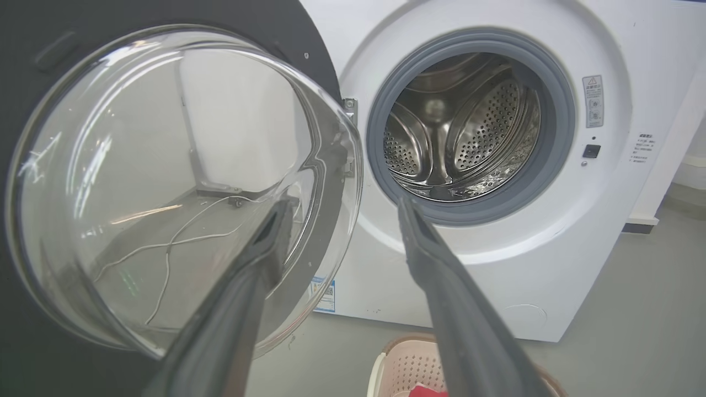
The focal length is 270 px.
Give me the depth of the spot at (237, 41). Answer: about 24 centimetres
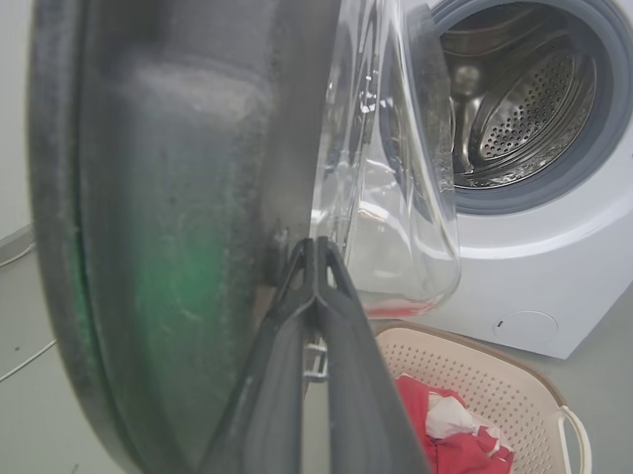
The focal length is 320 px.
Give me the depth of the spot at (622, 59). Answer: about 38 centimetres
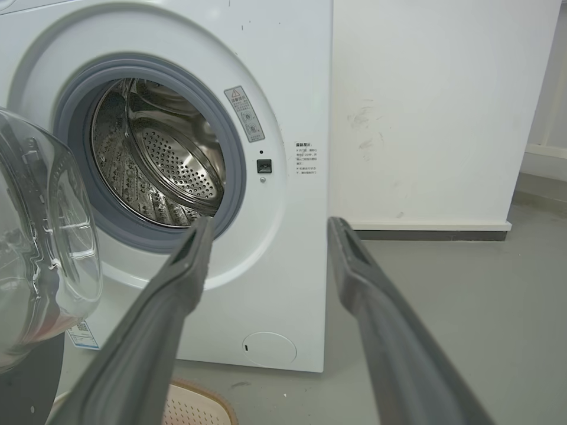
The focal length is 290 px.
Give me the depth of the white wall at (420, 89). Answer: about 90 centimetres
